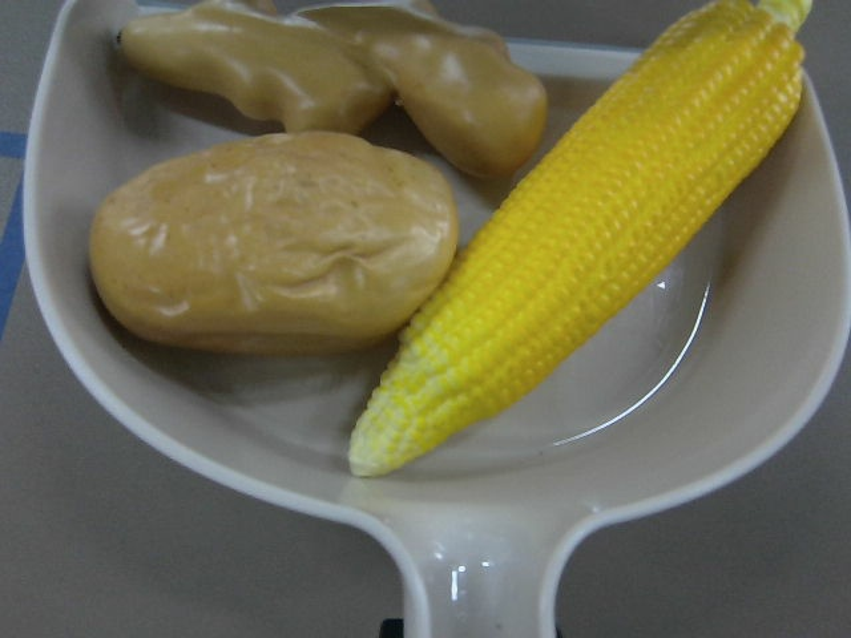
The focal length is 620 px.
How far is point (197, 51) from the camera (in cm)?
19.4
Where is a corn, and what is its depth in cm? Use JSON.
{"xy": [616, 200], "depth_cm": 17.3}
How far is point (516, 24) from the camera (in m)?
0.256
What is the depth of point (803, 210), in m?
0.184
